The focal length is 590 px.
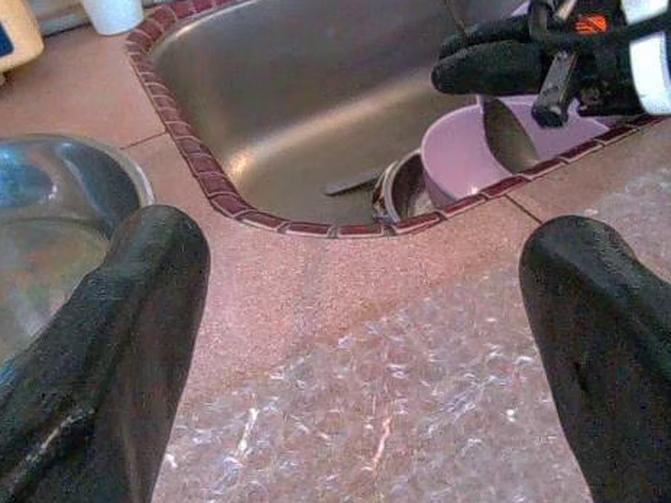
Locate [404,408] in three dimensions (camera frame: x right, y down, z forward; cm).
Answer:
(2.0, 4.6, 17.1)

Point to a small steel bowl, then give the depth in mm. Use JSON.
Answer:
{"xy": [398, 190], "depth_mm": 445}

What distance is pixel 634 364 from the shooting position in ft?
0.235

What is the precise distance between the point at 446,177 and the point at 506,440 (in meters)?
0.270

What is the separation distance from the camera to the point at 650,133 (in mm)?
249

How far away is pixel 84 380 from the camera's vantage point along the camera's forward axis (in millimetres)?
61

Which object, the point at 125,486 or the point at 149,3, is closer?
the point at 125,486

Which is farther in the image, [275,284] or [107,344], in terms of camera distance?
[275,284]

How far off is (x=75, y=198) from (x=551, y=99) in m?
0.204

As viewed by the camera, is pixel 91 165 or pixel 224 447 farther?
pixel 91 165

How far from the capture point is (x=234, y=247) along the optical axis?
23.2cm

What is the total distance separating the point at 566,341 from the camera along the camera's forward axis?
0.089 metres

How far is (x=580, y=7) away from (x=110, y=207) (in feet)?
0.678

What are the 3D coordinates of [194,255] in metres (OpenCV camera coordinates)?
(-0.024, 0.001, 0.098)

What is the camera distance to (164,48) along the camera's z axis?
16.59 inches

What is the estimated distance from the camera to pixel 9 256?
243 mm

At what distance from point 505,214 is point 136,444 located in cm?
18.2

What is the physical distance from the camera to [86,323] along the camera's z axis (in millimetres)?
68
